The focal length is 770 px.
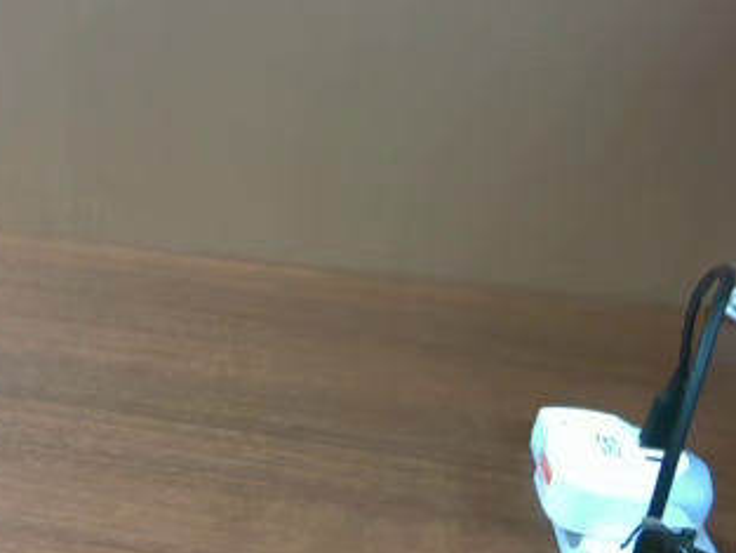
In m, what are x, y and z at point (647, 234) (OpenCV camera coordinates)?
(0.216, -0.033, 0.638)

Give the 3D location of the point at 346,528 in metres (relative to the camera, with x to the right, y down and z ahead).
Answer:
(-0.011, 0.120, 0.366)

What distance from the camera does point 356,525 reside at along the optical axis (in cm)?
36.8

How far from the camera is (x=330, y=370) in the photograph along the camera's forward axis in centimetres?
49.4

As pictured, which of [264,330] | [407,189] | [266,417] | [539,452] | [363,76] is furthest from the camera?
[407,189]

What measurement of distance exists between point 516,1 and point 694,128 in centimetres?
16.6

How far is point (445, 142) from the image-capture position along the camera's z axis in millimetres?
602

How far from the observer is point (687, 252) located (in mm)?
645

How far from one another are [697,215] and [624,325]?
0.105 metres

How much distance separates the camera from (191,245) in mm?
634

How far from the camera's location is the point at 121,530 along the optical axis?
1.111 ft

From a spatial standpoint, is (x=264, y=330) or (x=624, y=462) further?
(x=264, y=330)

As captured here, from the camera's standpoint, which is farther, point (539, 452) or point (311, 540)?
point (539, 452)

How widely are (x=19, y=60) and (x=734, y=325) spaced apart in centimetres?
59.7

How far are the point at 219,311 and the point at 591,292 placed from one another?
30.9 cm

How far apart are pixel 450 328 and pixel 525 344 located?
54 millimetres

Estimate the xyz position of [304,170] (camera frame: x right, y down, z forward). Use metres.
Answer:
(-0.052, -0.084, 0.609)

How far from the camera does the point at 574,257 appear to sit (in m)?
0.645

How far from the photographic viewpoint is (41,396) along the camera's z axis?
423 mm

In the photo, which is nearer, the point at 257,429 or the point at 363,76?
the point at 257,429

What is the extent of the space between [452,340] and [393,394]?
0.294 ft

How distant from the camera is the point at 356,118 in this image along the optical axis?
59.3 cm

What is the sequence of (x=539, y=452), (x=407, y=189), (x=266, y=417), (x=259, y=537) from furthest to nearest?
(x=407, y=189) > (x=266, y=417) > (x=539, y=452) > (x=259, y=537)
